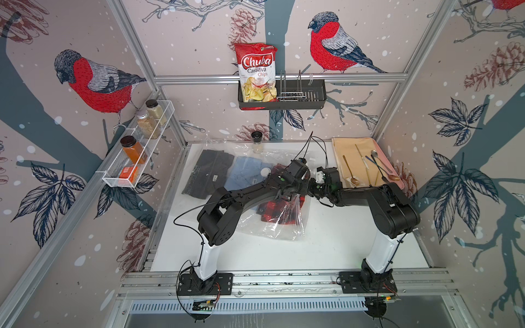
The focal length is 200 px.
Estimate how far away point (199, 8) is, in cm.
76.9
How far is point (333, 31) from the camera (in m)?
0.836
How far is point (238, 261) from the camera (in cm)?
82.0
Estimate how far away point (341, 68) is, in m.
0.961
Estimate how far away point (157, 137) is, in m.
0.819
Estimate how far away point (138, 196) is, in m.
0.866
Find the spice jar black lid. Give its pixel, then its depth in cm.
(154, 110), 82.0 cm
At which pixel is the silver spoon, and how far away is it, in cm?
(374, 153), 115.4 cm
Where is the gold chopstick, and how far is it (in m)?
(367, 167), 1.097 m
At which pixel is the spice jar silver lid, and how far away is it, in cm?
(148, 128), 77.5 cm
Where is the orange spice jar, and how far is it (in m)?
(133, 148), 0.673 m
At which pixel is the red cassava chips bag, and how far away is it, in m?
(256, 62), 0.831 m
